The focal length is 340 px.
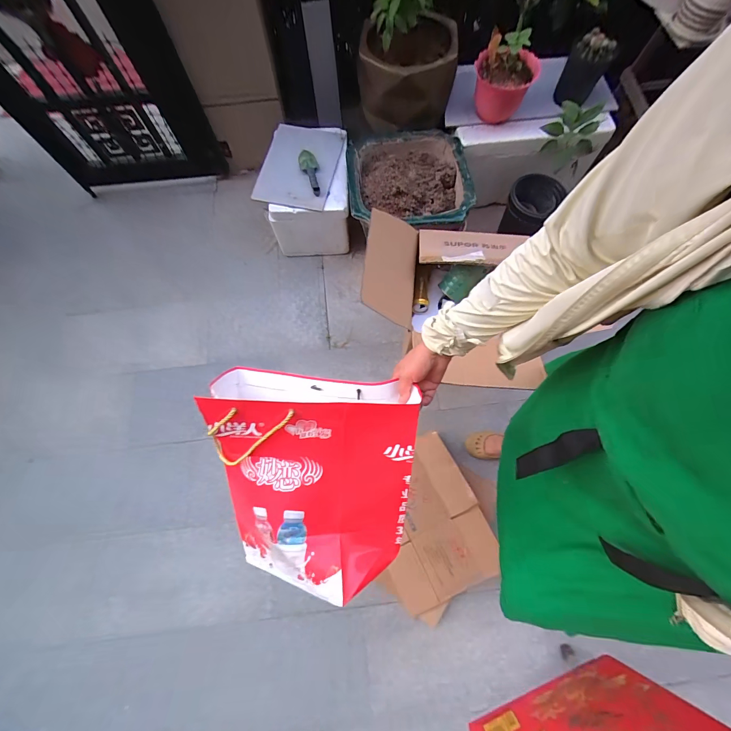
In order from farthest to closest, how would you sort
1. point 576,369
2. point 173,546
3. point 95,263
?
point 95,263 → point 173,546 → point 576,369

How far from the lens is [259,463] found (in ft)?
1.807

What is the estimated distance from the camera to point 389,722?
1027mm

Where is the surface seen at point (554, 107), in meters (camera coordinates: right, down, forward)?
(0.837, -1.146, 1.498)

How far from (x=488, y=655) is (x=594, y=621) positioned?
767 millimetres

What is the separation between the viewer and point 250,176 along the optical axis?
178.5cm

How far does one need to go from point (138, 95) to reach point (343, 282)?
3.515 ft

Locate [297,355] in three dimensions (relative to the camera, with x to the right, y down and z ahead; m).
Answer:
(-0.282, -0.041, 1.407)

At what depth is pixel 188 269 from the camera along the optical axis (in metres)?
1.591

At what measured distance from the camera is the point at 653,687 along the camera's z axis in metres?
0.484

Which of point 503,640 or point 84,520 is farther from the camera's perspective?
point 84,520

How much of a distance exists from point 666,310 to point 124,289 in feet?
6.143

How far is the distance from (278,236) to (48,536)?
1407mm

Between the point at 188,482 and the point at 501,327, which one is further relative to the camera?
the point at 188,482

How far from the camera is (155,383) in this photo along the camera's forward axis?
1.370 meters

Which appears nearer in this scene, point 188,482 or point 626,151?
point 626,151

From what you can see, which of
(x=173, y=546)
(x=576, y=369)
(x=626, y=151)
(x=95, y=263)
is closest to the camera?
(x=626, y=151)

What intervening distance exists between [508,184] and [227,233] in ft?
4.535

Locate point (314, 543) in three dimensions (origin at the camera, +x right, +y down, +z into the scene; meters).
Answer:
(-0.084, 0.294, 0.558)

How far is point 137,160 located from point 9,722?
7.041 ft

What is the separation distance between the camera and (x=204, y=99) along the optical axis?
4.694 ft

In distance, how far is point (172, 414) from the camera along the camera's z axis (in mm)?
1334

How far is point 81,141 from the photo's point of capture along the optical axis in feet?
4.857
